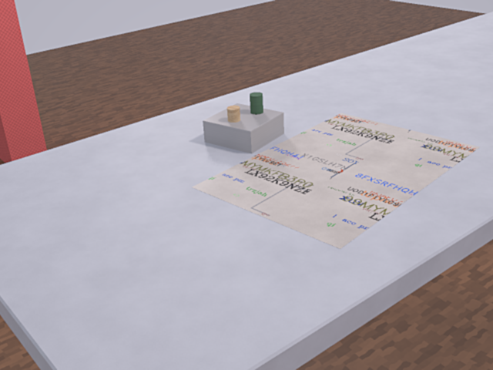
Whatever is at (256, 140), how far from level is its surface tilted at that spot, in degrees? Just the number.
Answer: 90
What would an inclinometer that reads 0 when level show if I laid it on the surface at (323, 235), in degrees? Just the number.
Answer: 0
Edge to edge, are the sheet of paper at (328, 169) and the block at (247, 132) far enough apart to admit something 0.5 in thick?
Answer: No
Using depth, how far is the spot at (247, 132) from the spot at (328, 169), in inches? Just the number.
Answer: 4.6
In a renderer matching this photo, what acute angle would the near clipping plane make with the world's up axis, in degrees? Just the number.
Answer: 27
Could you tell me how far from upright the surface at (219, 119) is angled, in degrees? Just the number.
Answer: 89
